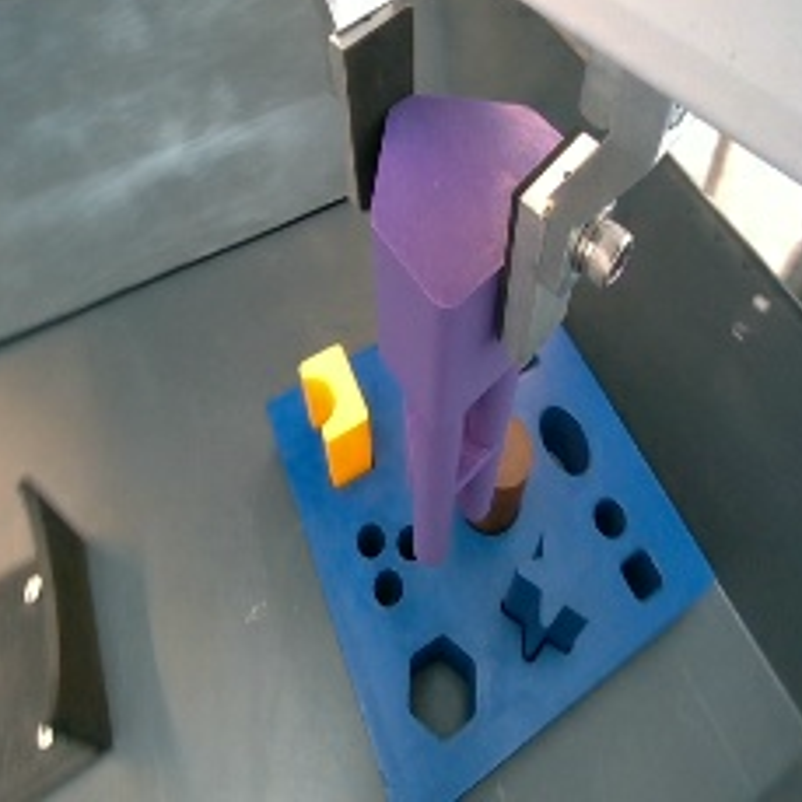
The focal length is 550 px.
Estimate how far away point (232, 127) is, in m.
0.52
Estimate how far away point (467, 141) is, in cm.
13.8
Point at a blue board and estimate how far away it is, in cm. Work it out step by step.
Position in the image: (597, 562)
Endpoints: (326, 601), (663, 493)
Apparent span = √((663 - 326)² + (601 - 493)²) = 354 px
Actual span ≈ 23.5 cm
Depth = focal length × actual span / apparent span = 550 × 23.5 / 354 = 36.5 cm
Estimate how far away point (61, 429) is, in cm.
44.3
